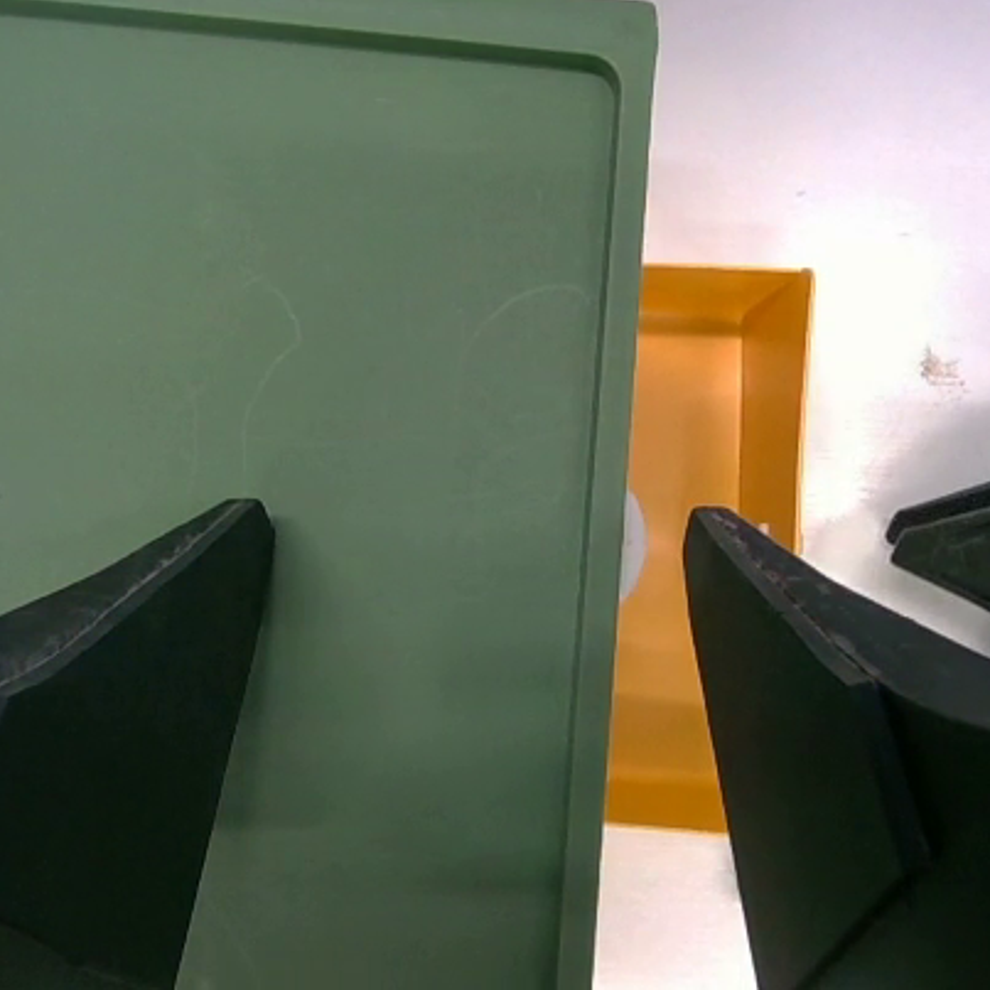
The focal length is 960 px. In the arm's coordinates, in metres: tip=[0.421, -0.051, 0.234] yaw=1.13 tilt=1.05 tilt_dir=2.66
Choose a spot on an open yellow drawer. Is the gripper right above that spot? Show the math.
Open yellow drawer: at (684, 421)
Where the gripper would land: (474, 525)
Offset right in the picture: about 0.087 m
Offset up in the picture: about 0.052 m
Picture right, in the arm's axes = (cos(yaw), sin(yaw)) = (cos(1.13), sin(1.13)) = (0.427, 0.904)
Picture up, in the arm's axes = (-sin(yaw), cos(yaw)) = (-0.904, 0.427)
Move = offset right * picture right + offset up * picture up = 0.087 * (0.427, 0.904) + 0.052 * (-0.904, 0.427) = (-0.010, 0.101) m
Goal = tip + move = (0.421, -0.051) + (-0.010, 0.101) = (0.411, 0.050) m
Distance to move = sqrt((-0.010)^2 + 0.101^2) = 0.101 m
Lined up (within 0.02 m)? 0.101 >= 0.02, so no
